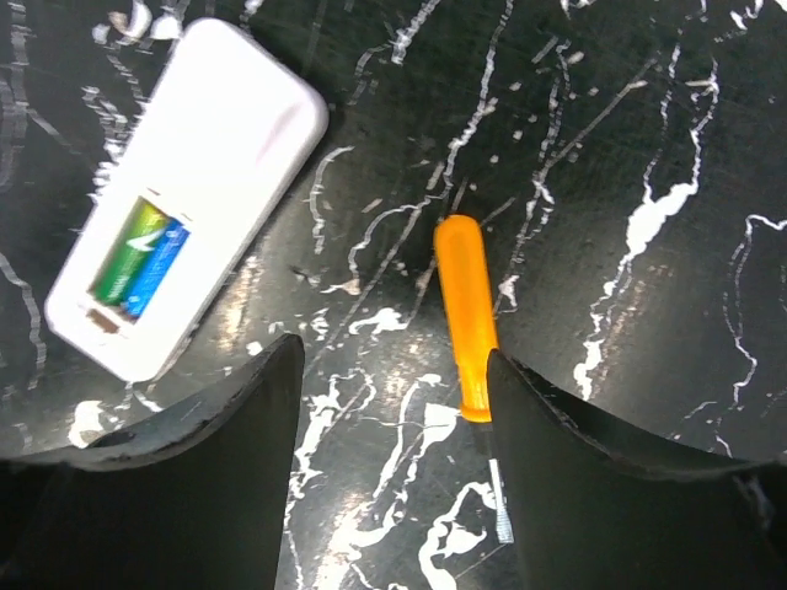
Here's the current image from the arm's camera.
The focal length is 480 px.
**After the wrist spins the camera half a turn around its viewing axis, where would the green-and-blue battery located at (x=176, y=234) be relative to the orange screwdriver located at (x=460, y=255): right or left?
A. right
B. left**
A. right

**Suppose the green-and-blue battery located at (x=176, y=234) and the orange screwdriver located at (x=460, y=255) switched positions. On which side of the orange screwdriver located at (x=460, y=255) would the green-and-blue battery located at (x=176, y=234) then be, right or left?
A. left
B. right**
B. right

**Where should a robot be, left or right of the green battery located at (x=149, y=224), to push it away from the side edge of the picture it's nearest?
A. right
B. left**
B. left

